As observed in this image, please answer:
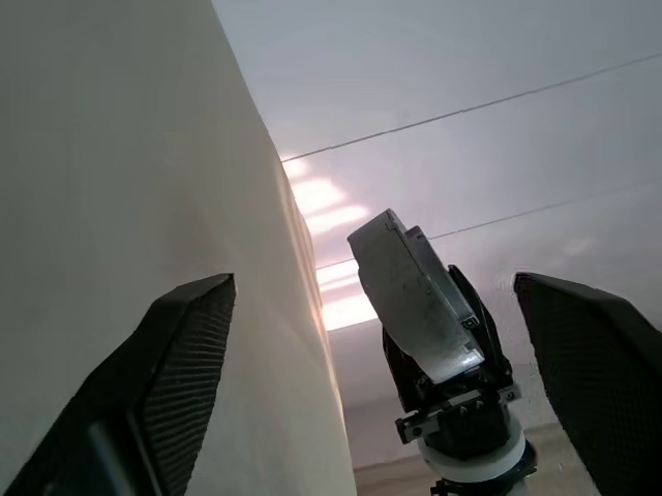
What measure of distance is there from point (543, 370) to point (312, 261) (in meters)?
0.847

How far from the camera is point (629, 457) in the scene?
0.065 m

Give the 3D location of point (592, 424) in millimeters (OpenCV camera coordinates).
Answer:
(47, 32, 73)

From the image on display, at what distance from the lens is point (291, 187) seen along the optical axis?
2.802 feet

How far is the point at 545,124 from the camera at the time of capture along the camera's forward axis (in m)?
0.820

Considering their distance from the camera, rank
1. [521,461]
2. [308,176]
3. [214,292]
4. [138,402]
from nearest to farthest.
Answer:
1. [138,402]
2. [214,292]
3. [521,461]
4. [308,176]

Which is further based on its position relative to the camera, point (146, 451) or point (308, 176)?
point (308, 176)

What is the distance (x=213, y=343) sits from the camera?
0.087 meters

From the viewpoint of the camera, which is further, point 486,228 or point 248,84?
point 486,228

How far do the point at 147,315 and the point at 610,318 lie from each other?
3.23 inches

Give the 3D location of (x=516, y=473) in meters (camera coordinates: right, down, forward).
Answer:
(0.100, 0.121, 0.219)

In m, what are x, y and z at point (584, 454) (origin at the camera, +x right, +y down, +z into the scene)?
(0.048, 0.039, 0.077)

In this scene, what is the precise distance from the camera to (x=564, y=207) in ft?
3.123

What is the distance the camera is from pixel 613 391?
0.220 feet

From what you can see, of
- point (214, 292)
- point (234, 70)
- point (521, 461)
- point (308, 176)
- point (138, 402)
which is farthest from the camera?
point (308, 176)

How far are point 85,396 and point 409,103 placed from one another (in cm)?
78.9

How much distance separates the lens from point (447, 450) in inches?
8.65

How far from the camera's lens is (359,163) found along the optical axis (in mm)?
835

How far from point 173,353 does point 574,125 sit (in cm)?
96.2

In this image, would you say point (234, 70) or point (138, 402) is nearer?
point (138, 402)

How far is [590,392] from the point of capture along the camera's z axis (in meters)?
0.073

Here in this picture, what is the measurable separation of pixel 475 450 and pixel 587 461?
156mm
